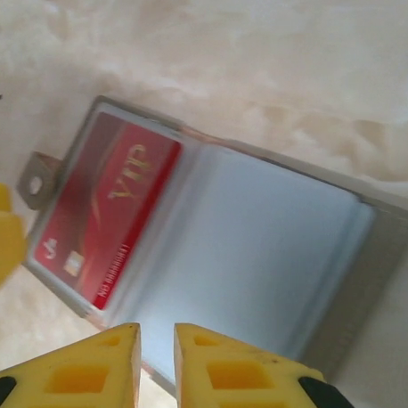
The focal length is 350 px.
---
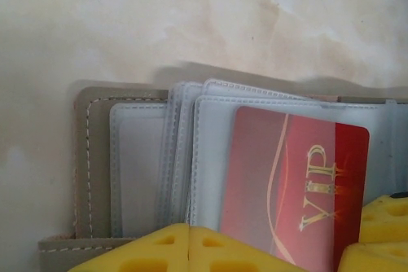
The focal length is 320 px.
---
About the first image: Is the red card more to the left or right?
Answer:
left
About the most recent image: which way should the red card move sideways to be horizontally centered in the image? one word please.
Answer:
left
